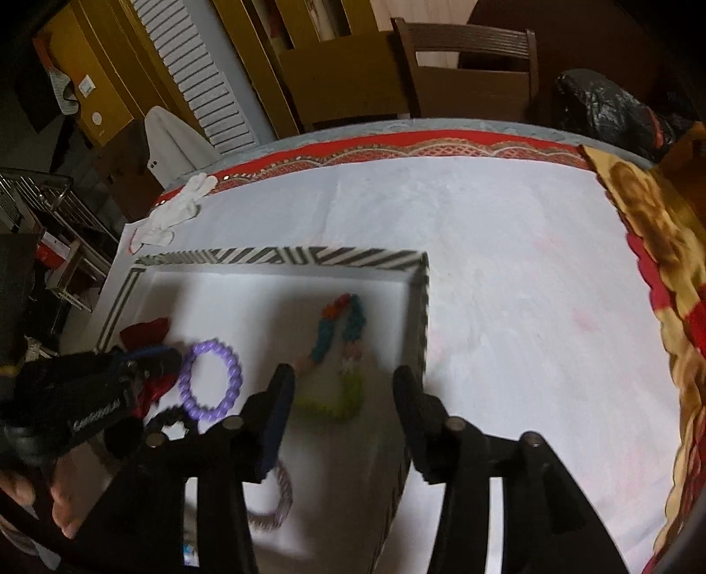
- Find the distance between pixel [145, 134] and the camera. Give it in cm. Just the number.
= 59.8
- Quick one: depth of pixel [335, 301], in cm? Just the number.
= 19.5
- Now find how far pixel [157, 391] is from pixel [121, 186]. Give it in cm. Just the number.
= 103.2
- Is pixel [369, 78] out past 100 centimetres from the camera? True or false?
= false
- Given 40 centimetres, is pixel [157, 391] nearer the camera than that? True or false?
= true
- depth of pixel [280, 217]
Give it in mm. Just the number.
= 274
